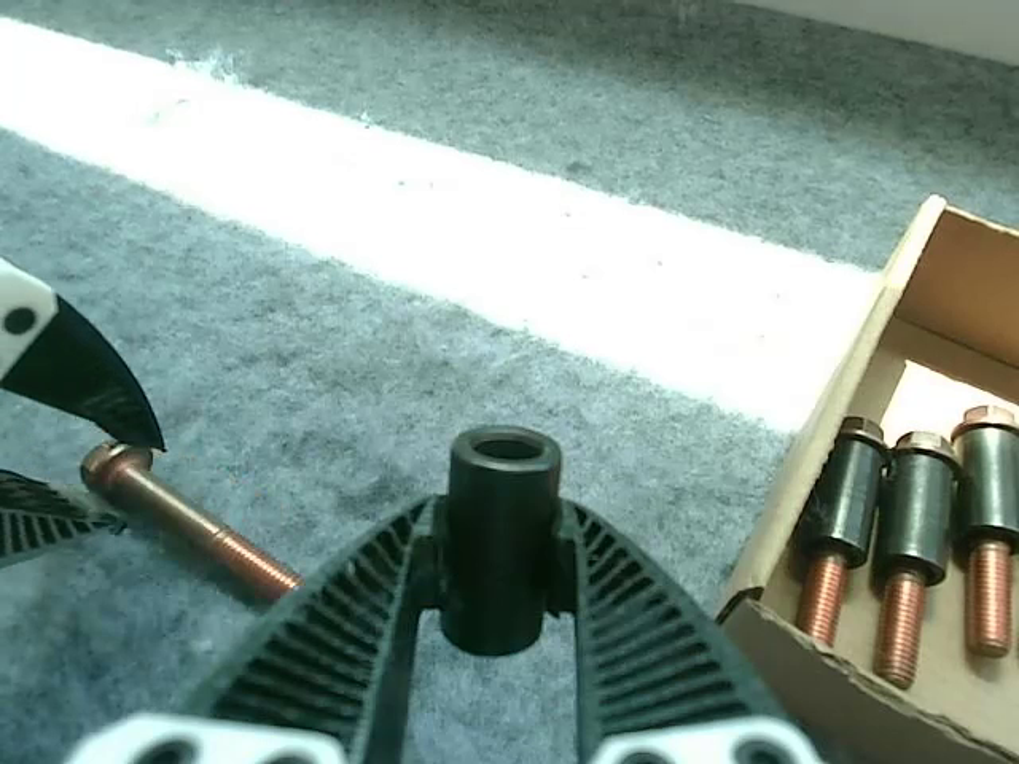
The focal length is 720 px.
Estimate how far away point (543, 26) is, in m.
0.378
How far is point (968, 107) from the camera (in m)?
0.348
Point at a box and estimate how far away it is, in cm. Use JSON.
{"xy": [932, 354], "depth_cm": 25.4}
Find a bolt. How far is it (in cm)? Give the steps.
Position in the image: (984, 438)
Endpoints: (985, 406), (985, 656)
Size in the image = 656 - 406 = 250 px
True size ≈ 7.4 cm
Depth = focal length · true size / size in the image = 720 · 7.4 / 250 = 21.3 cm
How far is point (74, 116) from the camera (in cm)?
31.8
